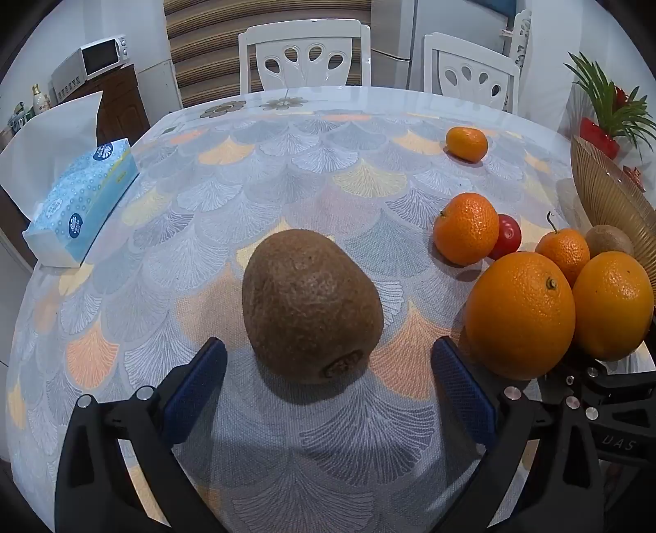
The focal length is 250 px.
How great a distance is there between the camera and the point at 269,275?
3.01 inches

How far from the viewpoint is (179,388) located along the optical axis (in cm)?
6.9

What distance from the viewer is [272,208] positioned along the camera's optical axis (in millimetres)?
166

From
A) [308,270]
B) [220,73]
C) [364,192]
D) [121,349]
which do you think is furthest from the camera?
[220,73]

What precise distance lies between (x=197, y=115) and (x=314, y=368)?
1.574ft

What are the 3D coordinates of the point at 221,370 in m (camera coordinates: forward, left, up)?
(0.099, 0.047, -0.044)

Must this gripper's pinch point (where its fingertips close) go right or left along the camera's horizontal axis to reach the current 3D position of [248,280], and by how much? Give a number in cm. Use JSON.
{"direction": "left", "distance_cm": 2.7}

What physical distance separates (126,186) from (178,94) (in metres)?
1.714

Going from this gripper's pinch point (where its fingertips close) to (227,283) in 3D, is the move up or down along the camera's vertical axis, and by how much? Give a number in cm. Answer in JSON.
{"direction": "up", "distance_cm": 2.8}

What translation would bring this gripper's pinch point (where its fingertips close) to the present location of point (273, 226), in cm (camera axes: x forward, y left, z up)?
(2.5, 3.4, 6.3)

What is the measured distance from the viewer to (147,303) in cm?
12.1

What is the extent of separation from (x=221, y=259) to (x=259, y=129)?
174mm

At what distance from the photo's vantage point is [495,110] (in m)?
0.422

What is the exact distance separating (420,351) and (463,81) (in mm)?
826

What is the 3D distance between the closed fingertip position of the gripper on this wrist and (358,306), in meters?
0.061

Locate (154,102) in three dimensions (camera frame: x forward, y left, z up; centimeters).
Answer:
(116.8, 122.3, 118.3)

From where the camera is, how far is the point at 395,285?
0.428 feet

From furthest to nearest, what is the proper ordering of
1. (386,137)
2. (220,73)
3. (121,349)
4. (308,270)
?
1. (220,73)
2. (386,137)
3. (121,349)
4. (308,270)

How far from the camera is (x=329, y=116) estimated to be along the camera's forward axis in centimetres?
25.2

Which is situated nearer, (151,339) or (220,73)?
(151,339)

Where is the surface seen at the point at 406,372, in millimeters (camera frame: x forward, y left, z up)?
(103, -35, -46)

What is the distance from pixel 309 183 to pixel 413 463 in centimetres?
18.4

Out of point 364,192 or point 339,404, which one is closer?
point 339,404

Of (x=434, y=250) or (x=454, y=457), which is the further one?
(x=434, y=250)

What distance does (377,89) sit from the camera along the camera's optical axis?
0.404m

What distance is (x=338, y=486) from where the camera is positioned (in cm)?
7.4

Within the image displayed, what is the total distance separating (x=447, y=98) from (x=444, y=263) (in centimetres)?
50.3
